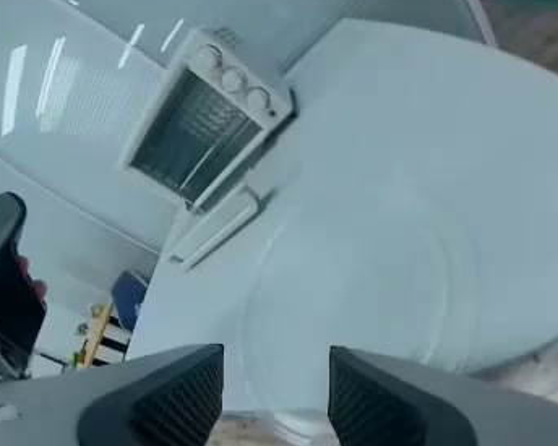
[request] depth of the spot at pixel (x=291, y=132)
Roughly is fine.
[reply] 50 centimetres.
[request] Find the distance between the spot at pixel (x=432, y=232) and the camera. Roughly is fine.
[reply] 17 centimetres.
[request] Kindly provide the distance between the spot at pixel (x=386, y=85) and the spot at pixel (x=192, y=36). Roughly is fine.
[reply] 35 centimetres.
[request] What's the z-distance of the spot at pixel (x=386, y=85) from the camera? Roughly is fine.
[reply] 32 centimetres.
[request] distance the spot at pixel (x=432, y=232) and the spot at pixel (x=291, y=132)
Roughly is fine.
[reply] 40 centimetres.
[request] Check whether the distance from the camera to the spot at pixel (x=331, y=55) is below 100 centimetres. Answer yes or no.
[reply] Yes.
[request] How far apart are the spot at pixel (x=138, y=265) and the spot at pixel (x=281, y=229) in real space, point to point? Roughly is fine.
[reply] 182 centimetres.
